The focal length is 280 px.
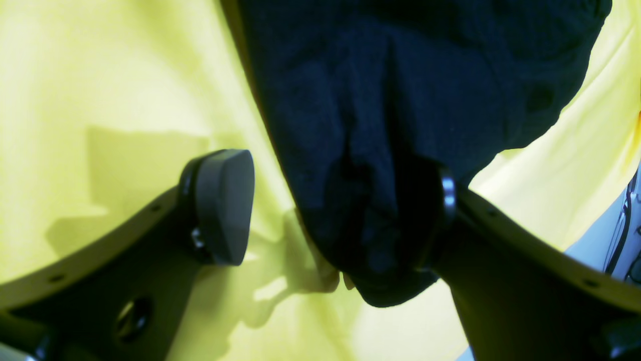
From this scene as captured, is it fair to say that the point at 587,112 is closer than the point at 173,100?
No

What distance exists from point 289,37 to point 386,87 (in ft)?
0.183

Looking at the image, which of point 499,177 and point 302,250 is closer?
point 302,250

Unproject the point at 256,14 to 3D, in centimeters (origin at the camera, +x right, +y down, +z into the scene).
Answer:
(-2.5, -6.4, 10.5)

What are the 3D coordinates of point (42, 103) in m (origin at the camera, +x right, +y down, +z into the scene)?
(-0.100, -0.028, 0.097)

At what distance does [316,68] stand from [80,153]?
101 mm

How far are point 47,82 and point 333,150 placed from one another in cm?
11.1

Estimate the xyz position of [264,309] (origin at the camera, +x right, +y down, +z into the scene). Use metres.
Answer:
(-0.035, 0.079, 0.169)

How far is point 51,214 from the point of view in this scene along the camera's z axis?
0.352ft

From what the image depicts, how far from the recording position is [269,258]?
0.150m

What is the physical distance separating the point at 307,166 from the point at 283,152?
0.043ft

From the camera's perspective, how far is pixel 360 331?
22.1 cm

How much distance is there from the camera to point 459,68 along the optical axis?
0.526 feet

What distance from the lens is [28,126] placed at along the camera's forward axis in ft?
0.319

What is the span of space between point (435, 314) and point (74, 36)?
0.324 m

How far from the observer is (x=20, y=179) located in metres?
0.100

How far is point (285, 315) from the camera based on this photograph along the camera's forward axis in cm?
17.8

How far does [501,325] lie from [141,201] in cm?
12.3

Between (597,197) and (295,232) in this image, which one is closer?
(295,232)

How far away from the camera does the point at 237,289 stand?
0.156 metres

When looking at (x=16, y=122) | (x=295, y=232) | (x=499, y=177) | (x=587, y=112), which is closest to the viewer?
(x=16, y=122)

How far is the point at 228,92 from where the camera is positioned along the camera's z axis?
112 mm

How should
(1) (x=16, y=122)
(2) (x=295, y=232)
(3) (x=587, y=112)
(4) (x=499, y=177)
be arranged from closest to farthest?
1. (1) (x=16, y=122)
2. (2) (x=295, y=232)
3. (4) (x=499, y=177)
4. (3) (x=587, y=112)
